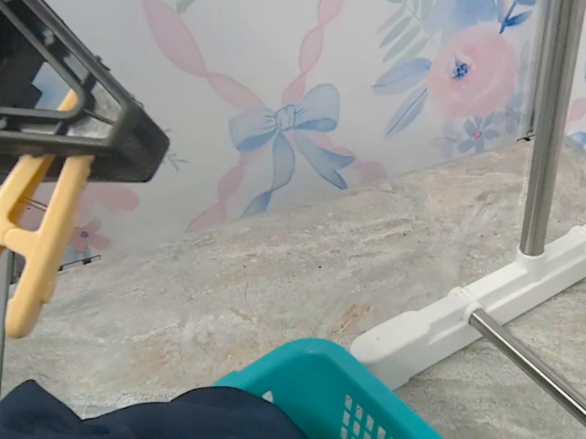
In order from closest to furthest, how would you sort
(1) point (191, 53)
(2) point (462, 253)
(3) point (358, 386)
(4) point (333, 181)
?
(3) point (358, 386) → (2) point (462, 253) → (1) point (191, 53) → (4) point (333, 181)

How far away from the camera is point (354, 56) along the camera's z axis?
2.326 feet

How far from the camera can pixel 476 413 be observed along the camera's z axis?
432 mm

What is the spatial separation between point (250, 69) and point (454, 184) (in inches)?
10.73

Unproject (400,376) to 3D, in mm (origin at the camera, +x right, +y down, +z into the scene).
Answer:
(91, 123, 457)

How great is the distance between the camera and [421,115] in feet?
2.55

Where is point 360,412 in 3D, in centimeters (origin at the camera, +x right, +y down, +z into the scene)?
(4.4, 11.5, 35.1)

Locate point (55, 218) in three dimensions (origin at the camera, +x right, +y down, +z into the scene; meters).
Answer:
(-0.063, 0.001, 0.173)

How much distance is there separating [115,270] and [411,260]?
0.32 metres

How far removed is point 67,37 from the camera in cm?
18.0

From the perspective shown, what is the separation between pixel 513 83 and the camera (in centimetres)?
79.7

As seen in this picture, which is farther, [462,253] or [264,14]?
[264,14]

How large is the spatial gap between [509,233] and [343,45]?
28.9cm

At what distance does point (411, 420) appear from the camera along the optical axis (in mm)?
321

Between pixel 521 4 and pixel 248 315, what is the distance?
1.738 feet

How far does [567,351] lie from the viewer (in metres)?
0.47

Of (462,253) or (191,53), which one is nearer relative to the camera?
(462,253)

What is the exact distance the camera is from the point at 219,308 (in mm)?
576

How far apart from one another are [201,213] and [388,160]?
260 millimetres

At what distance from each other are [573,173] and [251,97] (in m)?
0.41

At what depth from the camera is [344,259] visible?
1.994 feet

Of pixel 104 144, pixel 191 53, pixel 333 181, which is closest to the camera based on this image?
pixel 104 144
